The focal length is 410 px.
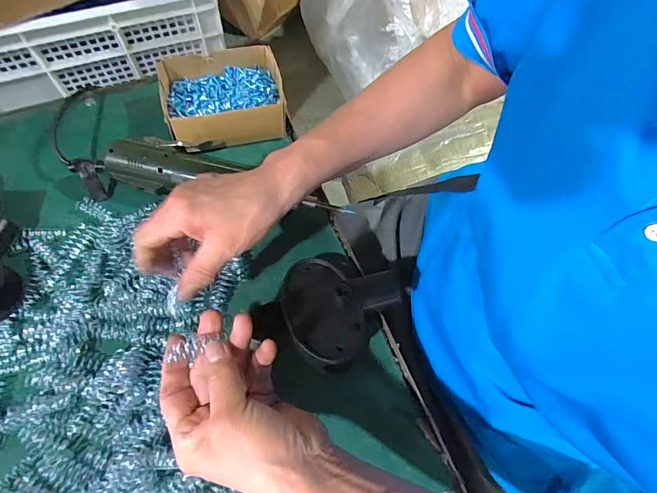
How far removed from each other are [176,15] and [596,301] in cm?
85.2

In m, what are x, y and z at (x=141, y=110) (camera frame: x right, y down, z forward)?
(-0.232, -0.168, 0.503)

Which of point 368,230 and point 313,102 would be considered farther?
point 313,102

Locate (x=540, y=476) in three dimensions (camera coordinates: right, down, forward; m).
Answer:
(0.180, 0.196, 0.345)

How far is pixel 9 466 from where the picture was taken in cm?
31.9

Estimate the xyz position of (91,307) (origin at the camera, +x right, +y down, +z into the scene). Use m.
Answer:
(-0.217, 0.056, 0.371)

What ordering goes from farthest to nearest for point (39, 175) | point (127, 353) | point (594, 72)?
point (39, 175), point (127, 353), point (594, 72)

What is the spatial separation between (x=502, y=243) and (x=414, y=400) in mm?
156

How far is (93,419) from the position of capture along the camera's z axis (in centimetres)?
33.3

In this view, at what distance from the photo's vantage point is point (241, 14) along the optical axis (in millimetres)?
926

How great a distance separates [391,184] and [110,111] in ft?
1.299

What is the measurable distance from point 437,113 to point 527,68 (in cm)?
9.8

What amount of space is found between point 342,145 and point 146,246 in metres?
0.170

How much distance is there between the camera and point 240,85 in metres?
0.471

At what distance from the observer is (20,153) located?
1.452 ft

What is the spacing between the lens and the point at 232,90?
47.1 cm

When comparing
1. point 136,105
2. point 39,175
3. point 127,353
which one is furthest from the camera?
point 136,105

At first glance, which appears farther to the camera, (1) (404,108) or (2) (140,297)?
(2) (140,297)

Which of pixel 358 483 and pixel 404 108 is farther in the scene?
pixel 404 108

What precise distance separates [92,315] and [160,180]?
0.465ft

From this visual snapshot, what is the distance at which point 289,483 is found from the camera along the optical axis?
0.227 meters

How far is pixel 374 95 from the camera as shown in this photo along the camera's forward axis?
0.340 m

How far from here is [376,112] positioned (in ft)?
1.091
